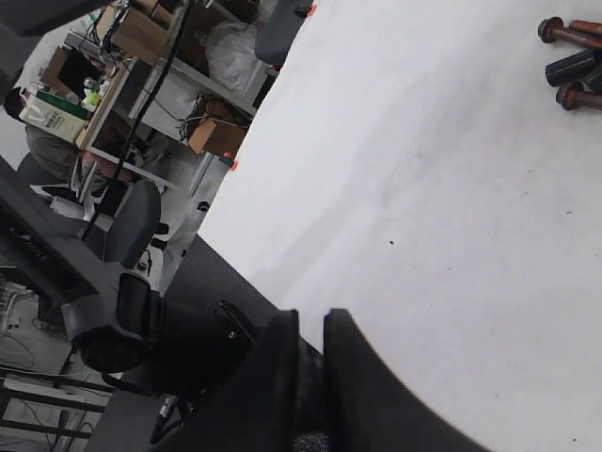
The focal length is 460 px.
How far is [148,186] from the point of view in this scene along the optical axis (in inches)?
89.07

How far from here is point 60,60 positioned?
2760mm

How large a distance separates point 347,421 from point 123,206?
2559 millimetres

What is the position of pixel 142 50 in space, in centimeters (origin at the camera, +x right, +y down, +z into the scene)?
(-68.7, -64.4, 194.5)

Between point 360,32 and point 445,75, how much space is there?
19.9cm

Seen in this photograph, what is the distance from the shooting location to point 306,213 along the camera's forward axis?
53.9cm

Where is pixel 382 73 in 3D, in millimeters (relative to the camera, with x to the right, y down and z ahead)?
(87, -150, 533)

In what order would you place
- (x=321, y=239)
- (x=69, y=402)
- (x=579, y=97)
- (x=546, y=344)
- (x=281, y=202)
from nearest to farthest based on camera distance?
(x=546, y=344) → (x=579, y=97) → (x=321, y=239) → (x=281, y=202) → (x=69, y=402)

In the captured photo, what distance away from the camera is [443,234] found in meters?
0.374

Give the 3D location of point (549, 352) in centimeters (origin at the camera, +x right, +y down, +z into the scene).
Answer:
(14.6, 8.9, 27.9)

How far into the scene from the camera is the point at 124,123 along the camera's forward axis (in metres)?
3.083

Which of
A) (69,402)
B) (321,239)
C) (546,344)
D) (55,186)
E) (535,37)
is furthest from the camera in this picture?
(55,186)

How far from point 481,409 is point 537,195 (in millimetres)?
149

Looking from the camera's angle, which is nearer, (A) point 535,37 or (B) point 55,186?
(A) point 535,37

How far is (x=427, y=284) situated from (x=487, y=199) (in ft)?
0.266

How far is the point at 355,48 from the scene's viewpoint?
0.603 m

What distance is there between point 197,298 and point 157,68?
2.034 meters

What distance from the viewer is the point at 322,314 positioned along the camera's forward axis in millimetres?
447

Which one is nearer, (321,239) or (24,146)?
(321,239)

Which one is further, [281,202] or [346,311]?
[281,202]

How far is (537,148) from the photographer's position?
13.41 inches

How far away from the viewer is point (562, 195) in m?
0.312

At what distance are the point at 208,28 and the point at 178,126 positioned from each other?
55.1 cm
